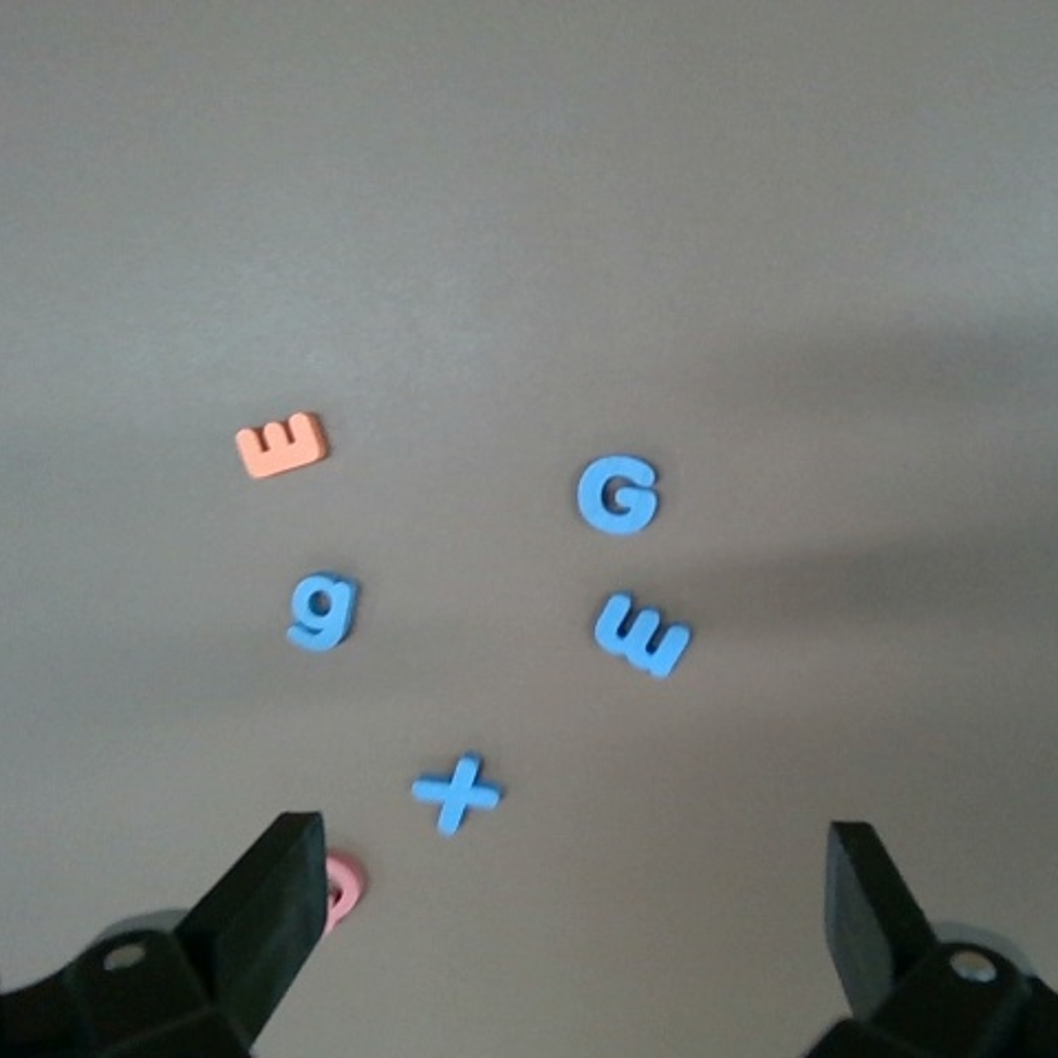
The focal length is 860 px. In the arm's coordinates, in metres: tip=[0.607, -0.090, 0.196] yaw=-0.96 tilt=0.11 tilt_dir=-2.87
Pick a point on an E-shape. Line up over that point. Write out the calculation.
E-shape: pixel (646, 635)
Going straight down, the gripper lands at: (622, 601)
Error right in the picture ~ 0.010 m
Error up in the picture ~ -0.015 m
Picture right, in the arm's axes = (cos(yaw), sin(yaw)) = (cos(-0.96), sin(-0.96)) = (0.574, -0.819)
Picture up, in the arm's axes = (-sin(yaw), cos(yaw)) = (0.819, 0.574)
Move = error right * picture right + error up * picture up = 0.010 * (0.574, -0.819) + (-0.015) * (0.819, 0.574) = (-0.007, -0.017) m
New position = tip + move = (0.607, -0.090) + (-0.007, -0.017) = (0.600, -0.107) m
Length of the move = sqrt((-0.007)**2 + (-0.017)**2) = 0.018 m
Lined up to begin with (within 0.02 m)? 0.018 < 0.02, so yes
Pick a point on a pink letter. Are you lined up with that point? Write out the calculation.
Pink letter: pixel (344, 889)
Going straight down, the gripper lands at: (622, 601)
Error right in the picture ~ -0.131 m
Error up in the picture ~ -0.138 m
Picture right, in the arm's axes = (cos(yaw), sin(yaw)) = (cos(-0.96), sin(-0.96)) = (0.574, -0.819)
Picture up, in the arm's axes = (-sin(yaw), cos(yaw)) = (0.819, 0.574)
Move = error right * picture right + error up * picture up = -0.131 * (0.574, -0.819) + (-0.138) * (0.819, 0.574) = (-0.188, 0.028) m
New position = tip + move = (0.607, -0.090) + (-0.188, 0.028) = (0.419, -0.062) m
Length of the move = sqrt((-0.188)**2 + 0.028**2) = 0.190 m
Lined up (within 0.02 m)? 0.190 >= 0.02, so no
